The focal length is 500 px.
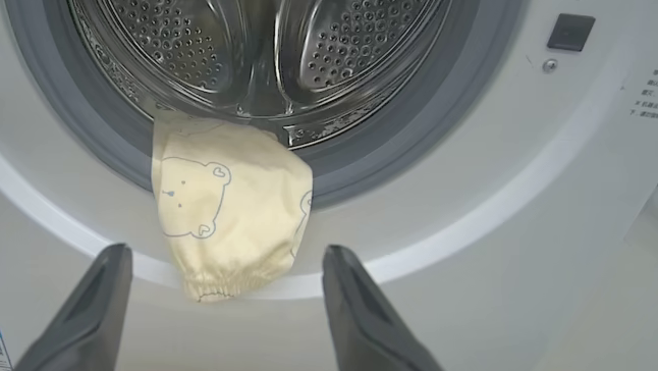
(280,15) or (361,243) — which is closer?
(280,15)

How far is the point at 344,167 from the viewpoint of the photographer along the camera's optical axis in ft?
1.25

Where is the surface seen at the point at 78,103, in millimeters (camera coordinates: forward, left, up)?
(334, 179, 60)

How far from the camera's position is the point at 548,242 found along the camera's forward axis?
0.41 m

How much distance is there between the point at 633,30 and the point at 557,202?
0.12 meters

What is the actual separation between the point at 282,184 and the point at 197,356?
0.21 m

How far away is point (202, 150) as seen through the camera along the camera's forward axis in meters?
0.39

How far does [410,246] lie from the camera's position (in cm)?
42.0

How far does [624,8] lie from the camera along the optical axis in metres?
0.33

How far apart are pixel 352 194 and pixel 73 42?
0.759 feet

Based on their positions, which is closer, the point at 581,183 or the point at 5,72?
the point at 5,72

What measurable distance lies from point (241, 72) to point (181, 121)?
2.47 inches

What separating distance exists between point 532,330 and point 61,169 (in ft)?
1.36

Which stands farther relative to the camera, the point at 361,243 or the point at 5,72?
the point at 361,243

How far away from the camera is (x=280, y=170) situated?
1.274 ft

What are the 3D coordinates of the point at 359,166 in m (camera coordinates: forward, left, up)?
(0.381, -0.021, 0.014)

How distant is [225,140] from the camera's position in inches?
15.67

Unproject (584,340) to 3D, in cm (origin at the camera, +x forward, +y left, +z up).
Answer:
(79.8, -36.0, -22.4)

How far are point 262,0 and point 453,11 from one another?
123mm

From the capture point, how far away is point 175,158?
0.37 meters

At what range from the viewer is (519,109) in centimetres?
36.3
